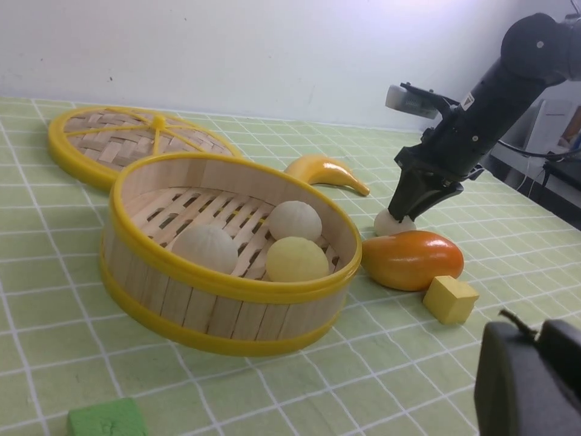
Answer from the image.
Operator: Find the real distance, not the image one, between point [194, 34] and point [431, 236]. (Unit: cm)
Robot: 46.3
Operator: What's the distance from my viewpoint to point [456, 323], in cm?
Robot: 54.2
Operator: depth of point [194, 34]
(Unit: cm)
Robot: 80.0
